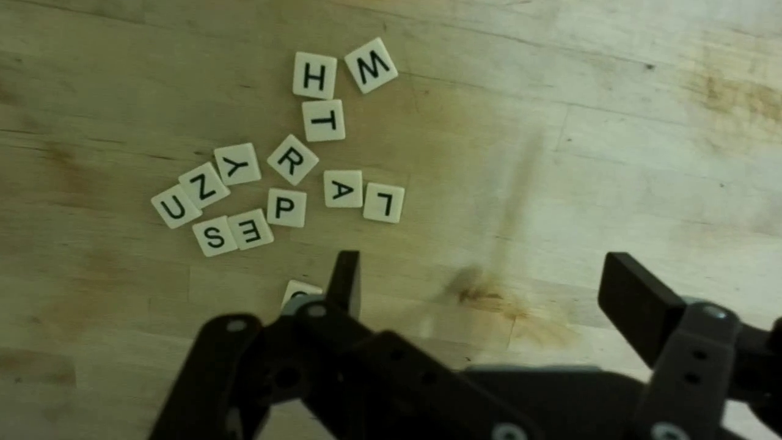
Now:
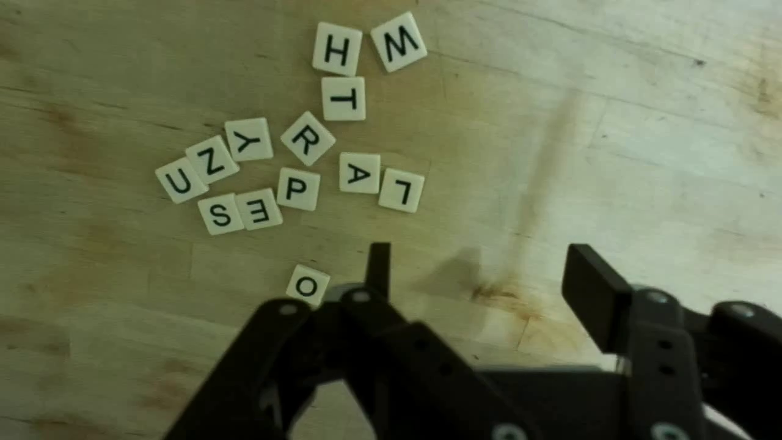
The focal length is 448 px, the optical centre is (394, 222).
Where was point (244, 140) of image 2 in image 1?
[233, 165]
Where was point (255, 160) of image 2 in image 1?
[244, 183]
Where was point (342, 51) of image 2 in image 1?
[319, 77]
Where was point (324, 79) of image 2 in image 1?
[304, 104]
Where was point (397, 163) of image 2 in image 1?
[378, 177]
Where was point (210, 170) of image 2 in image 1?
[202, 195]
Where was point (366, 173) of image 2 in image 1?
[350, 189]
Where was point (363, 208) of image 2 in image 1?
[349, 222]
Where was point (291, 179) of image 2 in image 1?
[279, 199]
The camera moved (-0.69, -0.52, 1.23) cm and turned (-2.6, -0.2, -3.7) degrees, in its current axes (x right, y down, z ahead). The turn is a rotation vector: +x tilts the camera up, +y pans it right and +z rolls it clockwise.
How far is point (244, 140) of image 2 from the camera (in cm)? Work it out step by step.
Match in image 1: (233, 165)
Lens distortion: small
Corrected for the turn = (233, 165) rotated by (2.6, 0.2, 3.7) degrees = (238, 134)
Disparity in x = 238 - 244 = -6 px, too small to triangulate
Depth by eye ~ 20.5 cm
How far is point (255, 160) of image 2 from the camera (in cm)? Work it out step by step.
Match in image 1: (244, 183)
Lens distortion: small
Corrected for the turn = (244, 183) rotated by (2.6, 0.2, 3.7) degrees = (248, 153)
Disparity in x = 248 - 255 = -7 px, too small to triangulate
Depth by eye ~ 21.3 cm
